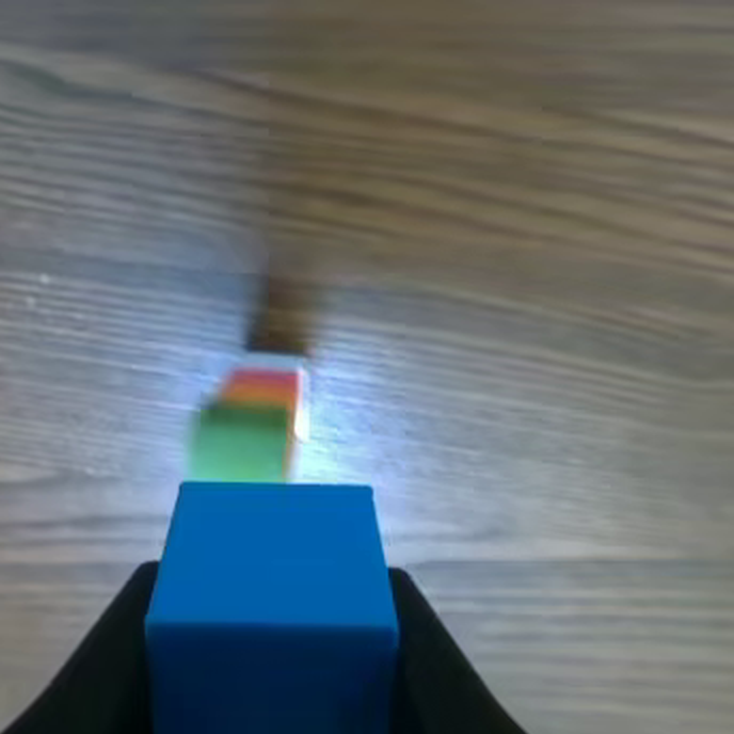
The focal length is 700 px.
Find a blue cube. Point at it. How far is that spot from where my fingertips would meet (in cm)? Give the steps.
Where the fingertips would meet: pixel (267, 606), depth ≈ 9.9 cm
Blue cube: pixel (272, 619), depth ≈ 7.5 cm
Ahead = object depth − fingertip depth = 7.5 − 9.9 = -2.4 cm
Right of the fingertips ≈ 0.0 cm
Down from the fingertips ≈ -0.6 cm
Straight-line distance = √(ahead² + right² + down²) = √((-2.4)² + 0.0² + (-0.6)²) = 2.5 cm
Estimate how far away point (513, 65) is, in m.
0.253
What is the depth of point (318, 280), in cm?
27.0
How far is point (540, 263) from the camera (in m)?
0.263
